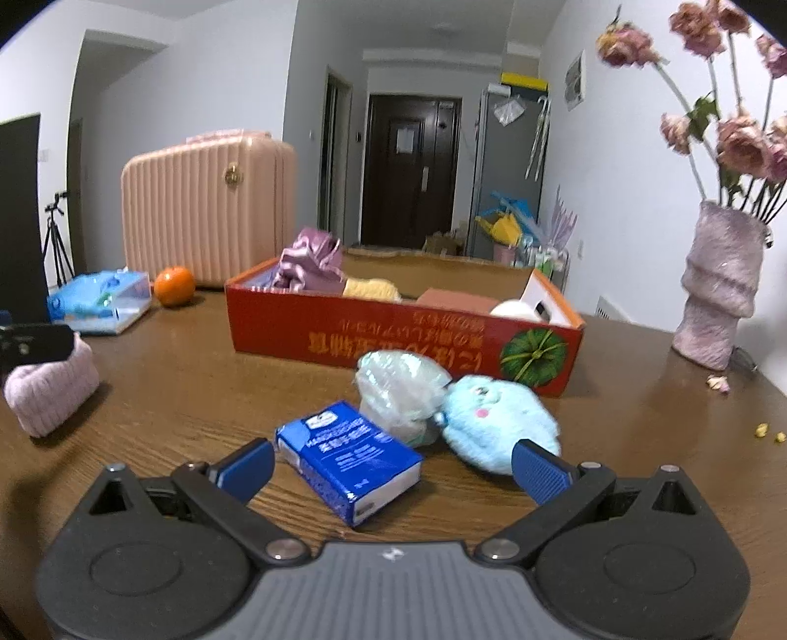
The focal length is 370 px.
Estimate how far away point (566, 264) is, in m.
1.82
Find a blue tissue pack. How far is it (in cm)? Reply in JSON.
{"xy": [349, 455], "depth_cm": 19.6}
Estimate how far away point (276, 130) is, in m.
2.27
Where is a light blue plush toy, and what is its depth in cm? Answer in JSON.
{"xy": [498, 424], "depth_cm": 21.3}
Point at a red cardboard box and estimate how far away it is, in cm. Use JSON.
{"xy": [394, 337], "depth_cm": 30.9}
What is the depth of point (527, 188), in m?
2.59
